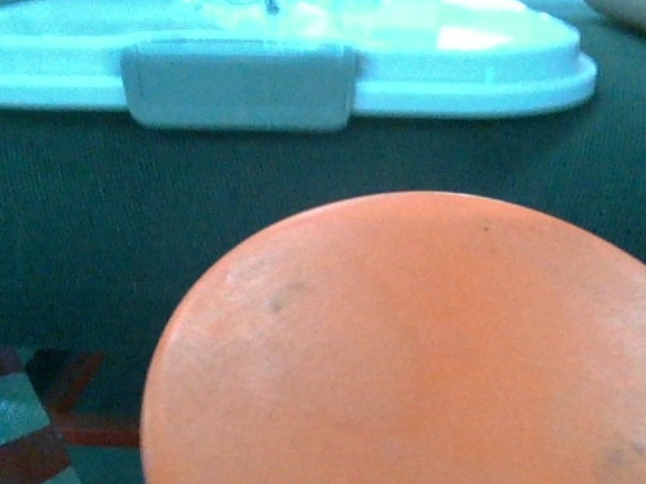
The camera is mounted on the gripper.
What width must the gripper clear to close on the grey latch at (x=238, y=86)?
0.022 meters
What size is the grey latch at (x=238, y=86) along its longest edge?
0.061 meters
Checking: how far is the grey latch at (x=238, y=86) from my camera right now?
0.165 meters
